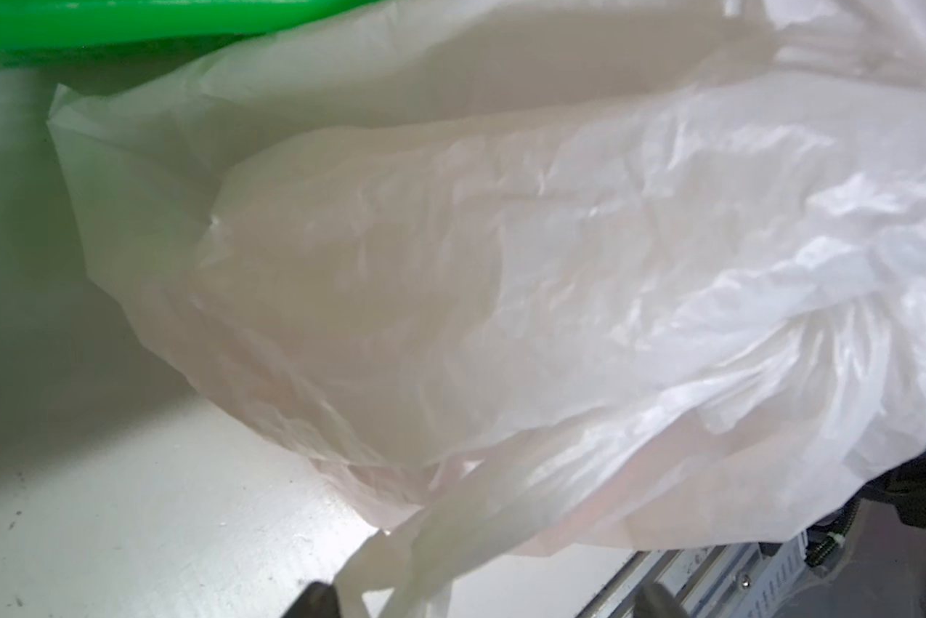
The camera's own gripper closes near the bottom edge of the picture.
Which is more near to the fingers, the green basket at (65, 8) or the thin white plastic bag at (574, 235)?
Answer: the thin white plastic bag
